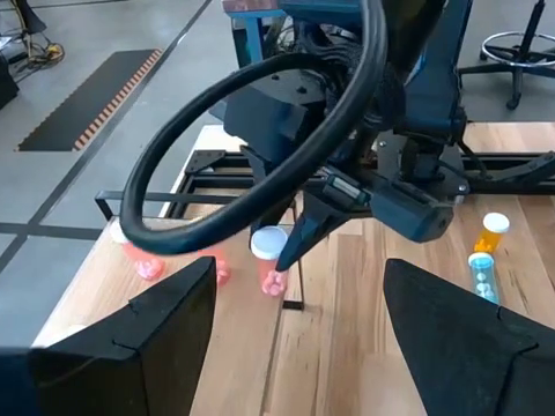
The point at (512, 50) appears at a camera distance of 224.2 cm.
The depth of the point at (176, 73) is 294.1 cm.
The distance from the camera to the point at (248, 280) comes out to 31.8 cm.
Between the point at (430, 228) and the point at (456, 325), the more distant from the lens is the point at (430, 228).
